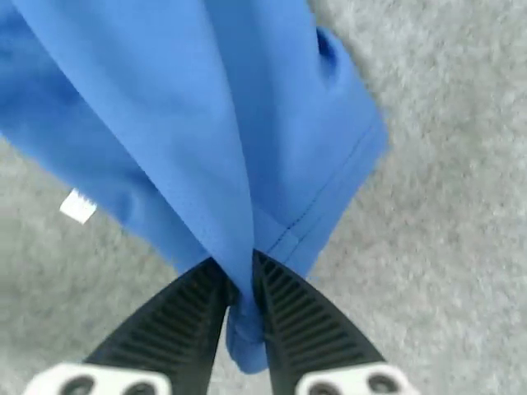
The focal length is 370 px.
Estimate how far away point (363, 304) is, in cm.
26.8
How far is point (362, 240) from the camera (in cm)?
24.8
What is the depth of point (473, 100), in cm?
22.7
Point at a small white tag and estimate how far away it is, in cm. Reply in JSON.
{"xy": [78, 206], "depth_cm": 20.5}
